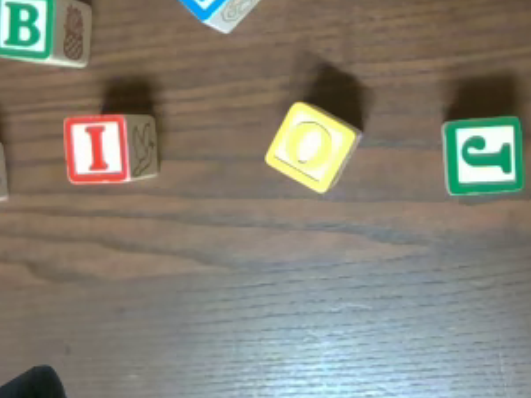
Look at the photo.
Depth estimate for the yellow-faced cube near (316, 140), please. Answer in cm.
23.9 centimetres

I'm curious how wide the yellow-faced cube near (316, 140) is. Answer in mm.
31 millimetres

